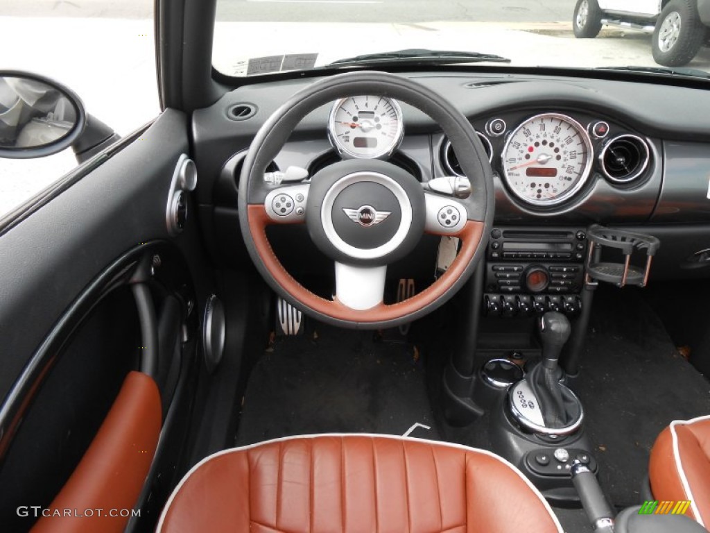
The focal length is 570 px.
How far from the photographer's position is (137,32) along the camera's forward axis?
1.69m

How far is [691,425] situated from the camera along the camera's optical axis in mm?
1406

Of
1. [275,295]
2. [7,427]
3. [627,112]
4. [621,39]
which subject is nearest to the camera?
[7,427]

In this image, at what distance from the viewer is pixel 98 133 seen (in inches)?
58.6

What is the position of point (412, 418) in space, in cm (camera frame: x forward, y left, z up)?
(220, -22, -59)

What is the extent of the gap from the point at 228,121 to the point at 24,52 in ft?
1.78

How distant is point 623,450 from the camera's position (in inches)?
81.7

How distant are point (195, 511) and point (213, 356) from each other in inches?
31.1

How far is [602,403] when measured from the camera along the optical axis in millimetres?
2295

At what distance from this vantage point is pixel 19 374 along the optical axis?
85cm

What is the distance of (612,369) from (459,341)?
2.99 ft

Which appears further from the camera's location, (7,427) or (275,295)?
(275,295)

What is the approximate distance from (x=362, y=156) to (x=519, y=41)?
2.63ft

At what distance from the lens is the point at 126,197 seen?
49.2 inches

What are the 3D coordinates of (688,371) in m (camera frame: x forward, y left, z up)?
(2.46, -1.45, -0.46)

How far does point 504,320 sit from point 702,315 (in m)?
1.05

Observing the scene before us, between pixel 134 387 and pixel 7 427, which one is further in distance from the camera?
pixel 134 387

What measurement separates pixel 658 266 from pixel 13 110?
2024 millimetres

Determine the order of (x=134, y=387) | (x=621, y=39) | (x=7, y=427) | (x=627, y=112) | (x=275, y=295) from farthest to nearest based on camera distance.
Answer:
(x=275, y=295)
(x=621, y=39)
(x=627, y=112)
(x=134, y=387)
(x=7, y=427)

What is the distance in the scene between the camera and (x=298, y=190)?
4.32ft

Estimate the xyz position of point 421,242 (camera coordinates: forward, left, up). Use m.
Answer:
(1.82, -0.21, 0.08)

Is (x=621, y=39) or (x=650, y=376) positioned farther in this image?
(x=650, y=376)

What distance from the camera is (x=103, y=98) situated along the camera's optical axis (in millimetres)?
1633
